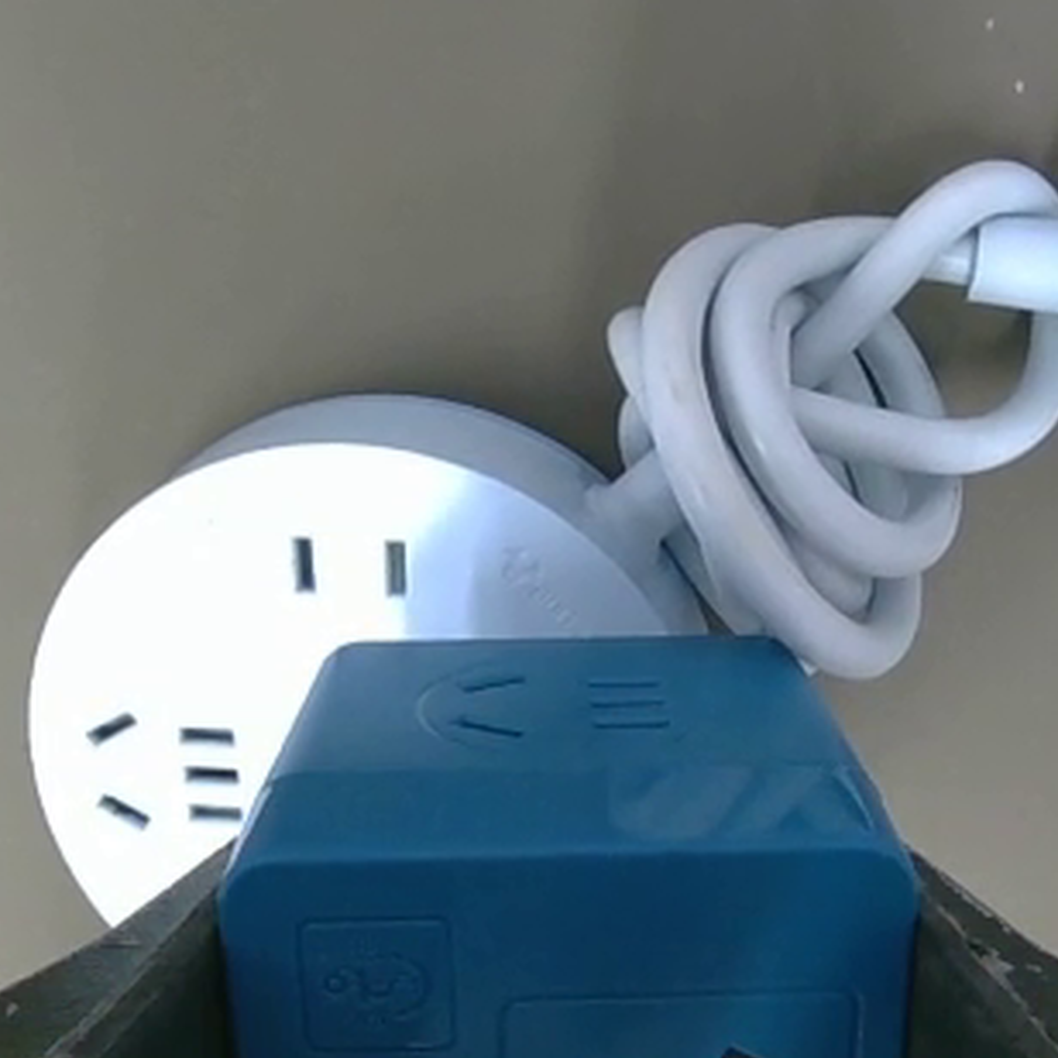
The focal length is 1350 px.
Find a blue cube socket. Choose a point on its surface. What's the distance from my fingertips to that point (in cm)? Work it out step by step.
Where the fingertips would meet: at (577, 864), depth ≈ 14.9 cm
Blue cube socket: at (568, 901), depth ≈ 10.8 cm
Ahead = object depth − fingertip depth = 10.8 − 14.9 = -4.1 cm
Right of the fingertips ≈ 0.0 cm
Down from the fingertips ≈ -0.2 cm
Distance = √(ahead² + right² + down²) = √((-4.1)² + 0.0² + (-0.2)²) = 4.1 cm
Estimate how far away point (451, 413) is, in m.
0.186
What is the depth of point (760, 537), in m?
0.154
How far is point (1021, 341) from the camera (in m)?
0.190
